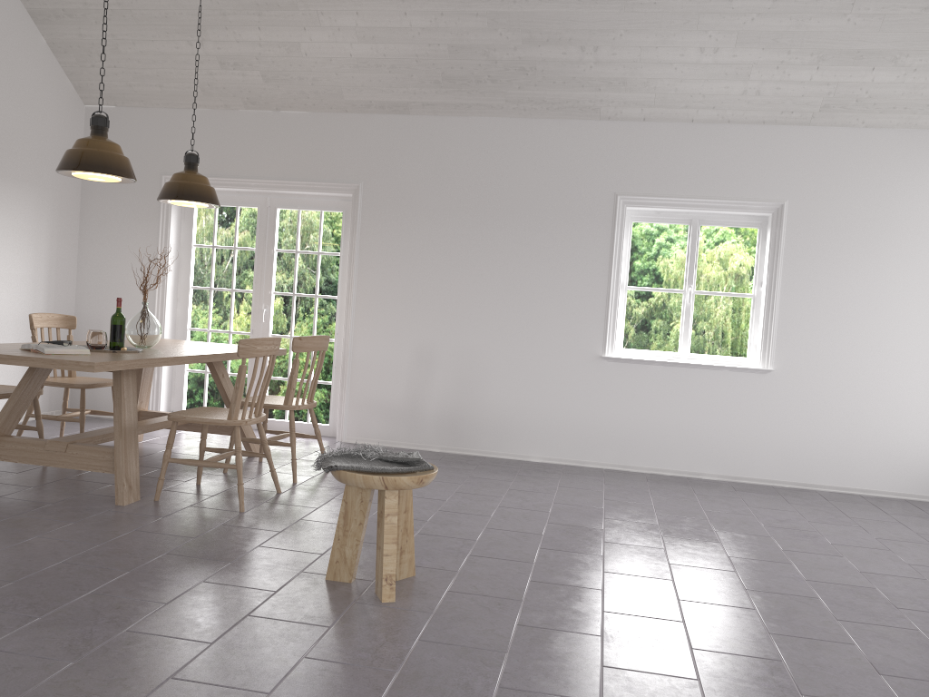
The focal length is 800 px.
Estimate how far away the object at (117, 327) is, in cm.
467.5
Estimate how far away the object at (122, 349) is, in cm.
461.0
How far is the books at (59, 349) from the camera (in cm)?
420.4
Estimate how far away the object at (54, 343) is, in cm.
420.6
